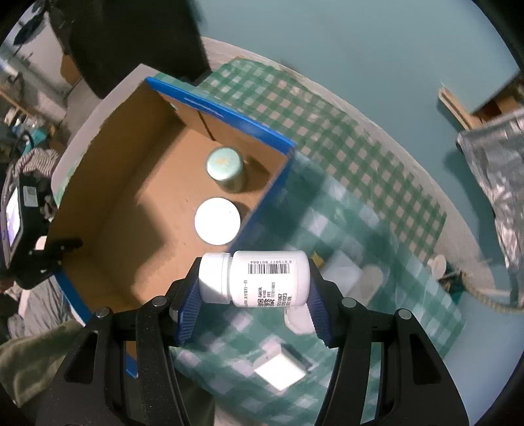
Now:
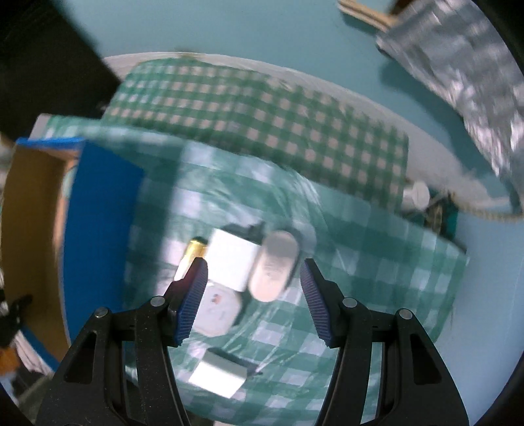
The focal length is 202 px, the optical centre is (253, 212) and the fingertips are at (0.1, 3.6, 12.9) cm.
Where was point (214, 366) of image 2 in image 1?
[287, 360]
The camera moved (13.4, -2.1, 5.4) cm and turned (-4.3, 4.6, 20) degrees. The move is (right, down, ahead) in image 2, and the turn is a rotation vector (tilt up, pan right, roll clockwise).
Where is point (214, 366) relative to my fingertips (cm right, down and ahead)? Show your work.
Same point in image 1: (287, 360)
Lens distortion: too large to triangulate
Depth by eye ≈ 17.5 cm
Right of the camera ≈ -4.5 cm
Down from the camera ≈ 17.5 cm
Offset = (right, down, depth) - fingertips = (-4.5, 17.5, 17.5) - (0.1, 3.6, 12.9) = (-4.6, 13.9, 4.6) cm
Would closing now pinch that exact spot? no
